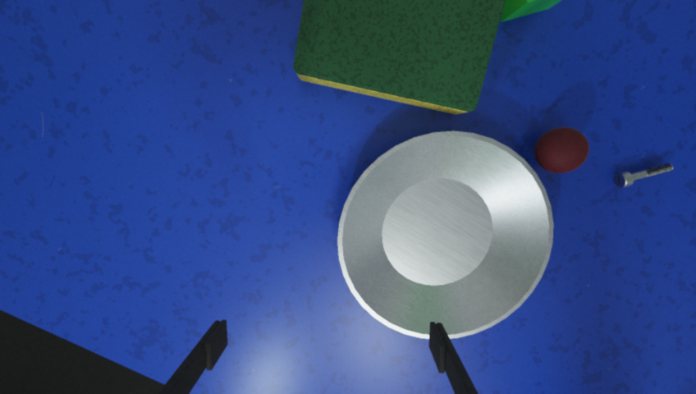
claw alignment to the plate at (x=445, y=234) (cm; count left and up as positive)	[-8, 2]
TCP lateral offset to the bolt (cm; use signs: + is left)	-20
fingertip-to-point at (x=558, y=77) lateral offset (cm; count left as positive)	-15
